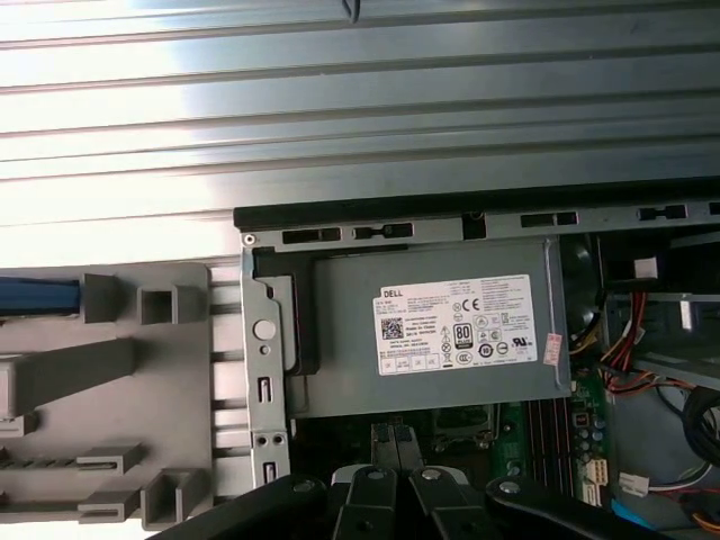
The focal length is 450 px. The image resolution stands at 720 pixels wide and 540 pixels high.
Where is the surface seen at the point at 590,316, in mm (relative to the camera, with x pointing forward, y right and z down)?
(364, 189, 34)

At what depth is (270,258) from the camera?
0.675 feet

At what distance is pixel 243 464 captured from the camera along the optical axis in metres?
0.368

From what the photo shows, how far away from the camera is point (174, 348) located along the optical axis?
367 mm

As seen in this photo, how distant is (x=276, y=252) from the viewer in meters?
0.206

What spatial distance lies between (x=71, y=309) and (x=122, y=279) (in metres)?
0.053

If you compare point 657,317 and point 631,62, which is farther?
point 631,62

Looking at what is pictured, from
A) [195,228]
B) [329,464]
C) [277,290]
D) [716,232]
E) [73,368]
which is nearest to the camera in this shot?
[277,290]

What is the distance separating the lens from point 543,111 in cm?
38.3

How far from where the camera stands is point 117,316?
0.366m

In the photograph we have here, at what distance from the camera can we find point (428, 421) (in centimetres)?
34.5

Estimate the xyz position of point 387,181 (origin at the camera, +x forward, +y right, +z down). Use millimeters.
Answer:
(379, 24, -80)

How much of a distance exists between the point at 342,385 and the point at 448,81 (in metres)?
0.291

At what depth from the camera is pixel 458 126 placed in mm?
382

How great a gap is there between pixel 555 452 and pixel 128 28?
50.2cm

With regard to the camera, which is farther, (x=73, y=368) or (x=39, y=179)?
(x=39, y=179)

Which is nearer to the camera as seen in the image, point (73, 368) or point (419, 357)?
point (419, 357)

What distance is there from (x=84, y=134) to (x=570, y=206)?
38.6cm

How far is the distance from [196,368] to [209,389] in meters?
0.021

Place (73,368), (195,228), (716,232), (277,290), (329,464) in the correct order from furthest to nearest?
(195,228), (329,464), (73,368), (716,232), (277,290)

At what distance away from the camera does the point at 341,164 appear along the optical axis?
0.379 m

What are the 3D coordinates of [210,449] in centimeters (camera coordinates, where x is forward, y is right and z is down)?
(36.4, -12.3, 14.3)

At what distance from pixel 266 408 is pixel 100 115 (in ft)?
1.056
